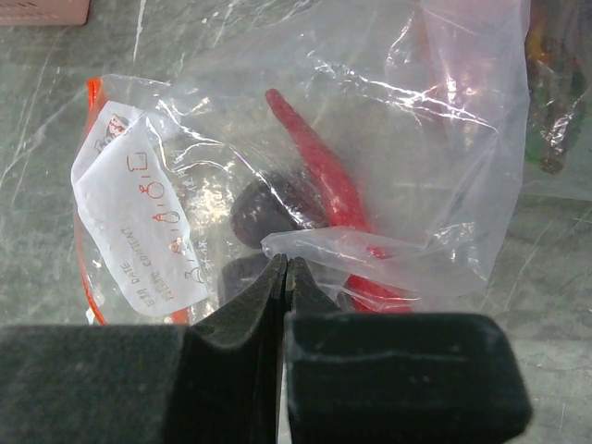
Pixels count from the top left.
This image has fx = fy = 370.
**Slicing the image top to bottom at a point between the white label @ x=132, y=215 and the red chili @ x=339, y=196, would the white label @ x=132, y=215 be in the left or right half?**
left

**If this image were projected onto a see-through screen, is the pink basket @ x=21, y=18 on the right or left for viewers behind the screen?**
right

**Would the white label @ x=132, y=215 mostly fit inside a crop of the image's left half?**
yes

